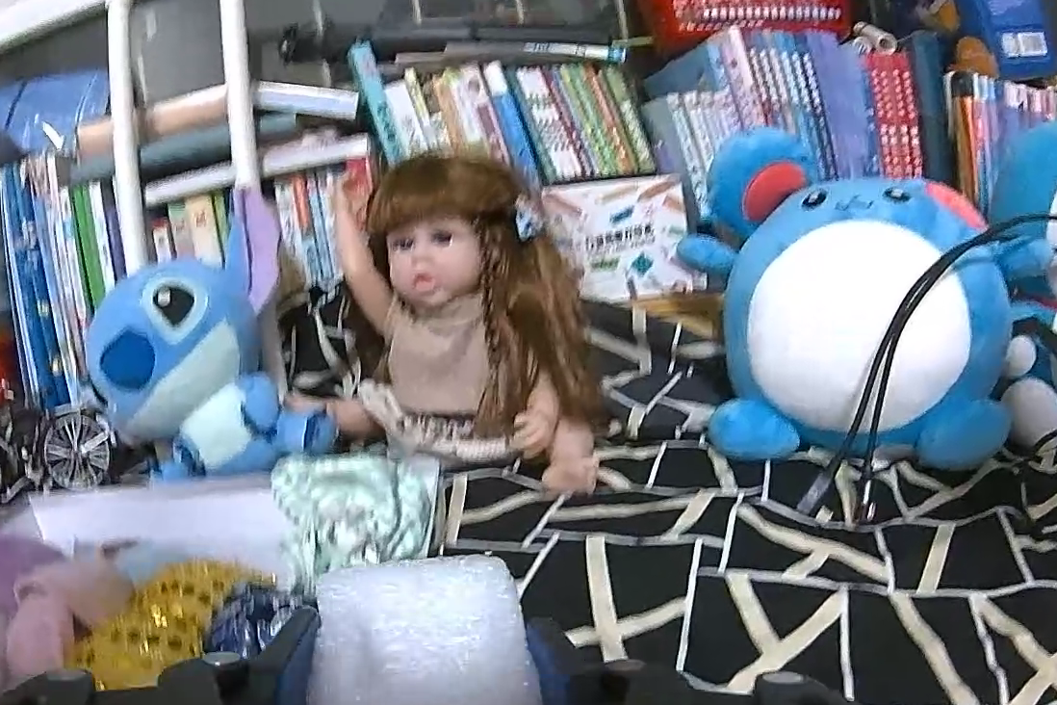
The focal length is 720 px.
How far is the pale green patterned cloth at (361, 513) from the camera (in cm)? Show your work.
Physical span ~ 7.8 cm
Edge pixels: (288, 528), (436, 498)
Span in pixels = sqrt((436 - 288)**2 + (528 - 498)**2) = 151 px
Distance from the camera = focal length * physical span / span in pixels = 720 * 7.8 / 151 = 37.2 cm
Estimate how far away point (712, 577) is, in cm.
32.3
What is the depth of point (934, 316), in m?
0.33
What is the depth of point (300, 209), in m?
0.59
